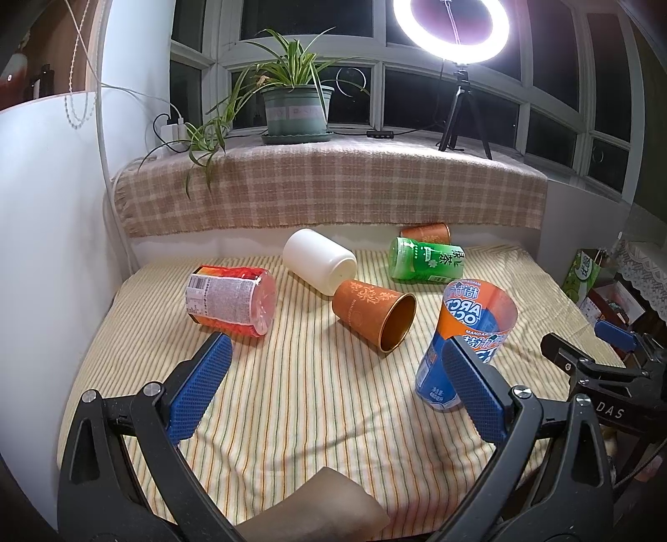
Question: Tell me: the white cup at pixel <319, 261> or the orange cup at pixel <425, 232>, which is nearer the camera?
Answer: The white cup.

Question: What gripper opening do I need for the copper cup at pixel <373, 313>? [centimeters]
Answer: 6.3cm.

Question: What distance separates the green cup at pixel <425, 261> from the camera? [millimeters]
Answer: 372mm.

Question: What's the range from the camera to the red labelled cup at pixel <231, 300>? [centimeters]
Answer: 26.2cm.

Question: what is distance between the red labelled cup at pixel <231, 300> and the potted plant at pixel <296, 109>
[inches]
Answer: 14.4in.

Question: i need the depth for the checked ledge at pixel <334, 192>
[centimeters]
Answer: 41.2cm.

